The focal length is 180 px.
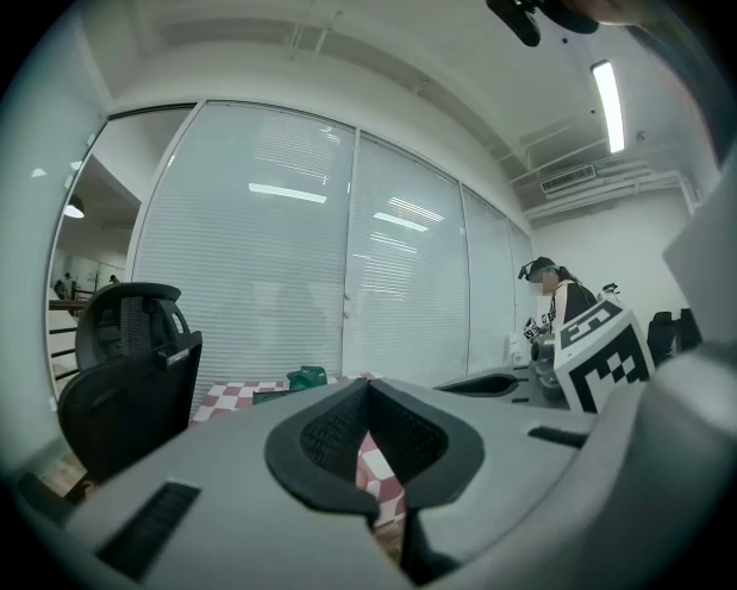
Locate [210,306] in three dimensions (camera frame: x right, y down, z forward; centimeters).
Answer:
(-69.8, 5.1, 64.1)

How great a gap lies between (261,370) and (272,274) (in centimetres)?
45.3

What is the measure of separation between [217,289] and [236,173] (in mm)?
611

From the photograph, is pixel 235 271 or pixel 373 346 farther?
pixel 373 346

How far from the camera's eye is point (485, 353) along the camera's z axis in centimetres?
155.7

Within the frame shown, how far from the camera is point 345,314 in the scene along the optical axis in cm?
93.2

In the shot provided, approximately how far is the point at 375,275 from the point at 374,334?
342 millimetres

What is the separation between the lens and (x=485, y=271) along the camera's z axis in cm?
163.6

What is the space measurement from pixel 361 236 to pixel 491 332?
161.7 centimetres

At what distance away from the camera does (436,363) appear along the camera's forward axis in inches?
47.96

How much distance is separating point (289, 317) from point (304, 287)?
159 millimetres

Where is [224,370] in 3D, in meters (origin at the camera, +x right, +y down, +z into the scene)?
(-0.646, 0.341, 0.645)

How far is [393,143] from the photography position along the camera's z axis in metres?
1.184

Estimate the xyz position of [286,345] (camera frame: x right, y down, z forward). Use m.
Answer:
(-0.387, 0.239, 0.787)

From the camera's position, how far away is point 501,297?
179.3cm

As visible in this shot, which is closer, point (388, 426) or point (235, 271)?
point (388, 426)

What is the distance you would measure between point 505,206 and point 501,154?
1.141 meters

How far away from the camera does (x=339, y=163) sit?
0.974 m

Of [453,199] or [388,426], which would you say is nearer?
[388,426]

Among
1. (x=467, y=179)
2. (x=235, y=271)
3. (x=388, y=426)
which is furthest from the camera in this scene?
(x=467, y=179)

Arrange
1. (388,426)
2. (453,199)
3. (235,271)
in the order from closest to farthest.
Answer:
(388,426) < (235,271) < (453,199)

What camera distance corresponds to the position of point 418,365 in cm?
113.9

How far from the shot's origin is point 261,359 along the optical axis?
0.729 metres
